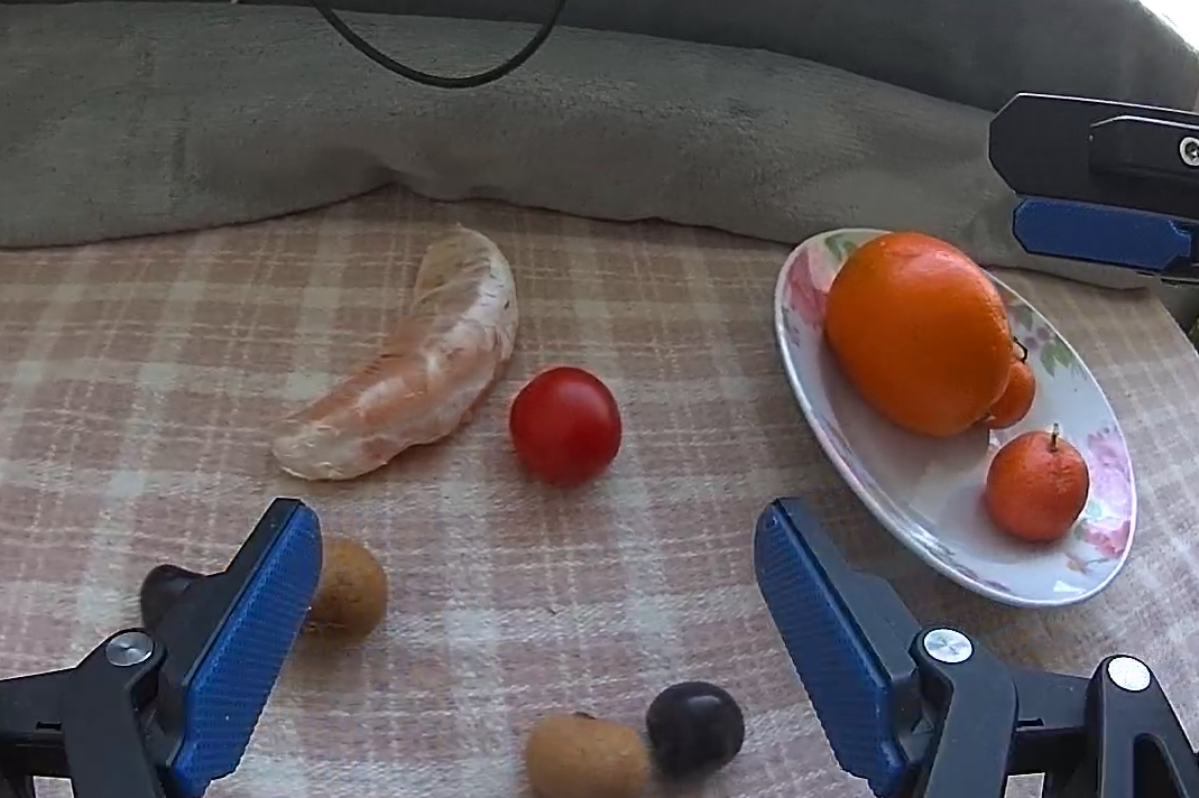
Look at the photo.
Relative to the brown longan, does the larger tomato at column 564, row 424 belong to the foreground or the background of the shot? The background
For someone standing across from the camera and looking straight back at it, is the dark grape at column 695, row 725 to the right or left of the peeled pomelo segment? Left
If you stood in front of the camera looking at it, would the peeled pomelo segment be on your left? No
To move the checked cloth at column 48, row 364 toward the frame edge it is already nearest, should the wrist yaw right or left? Right
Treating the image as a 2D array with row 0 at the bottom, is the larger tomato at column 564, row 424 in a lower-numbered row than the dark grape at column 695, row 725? No
